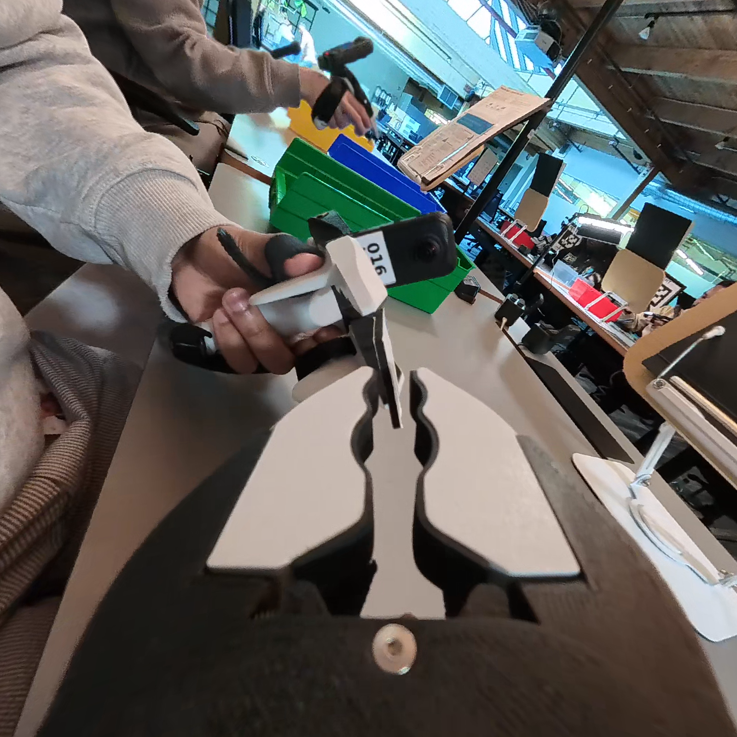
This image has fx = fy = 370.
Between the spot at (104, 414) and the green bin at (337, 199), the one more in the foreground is the spot at (104, 414).
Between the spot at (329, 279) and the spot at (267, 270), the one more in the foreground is the spot at (329, 279).
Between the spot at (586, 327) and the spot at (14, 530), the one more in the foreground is the spot at (14, 530).
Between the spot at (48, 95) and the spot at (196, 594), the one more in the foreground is the spot at (196, 594).
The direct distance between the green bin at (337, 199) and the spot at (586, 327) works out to 204.6 cm.
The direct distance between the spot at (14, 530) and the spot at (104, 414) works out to 11.4 cm.
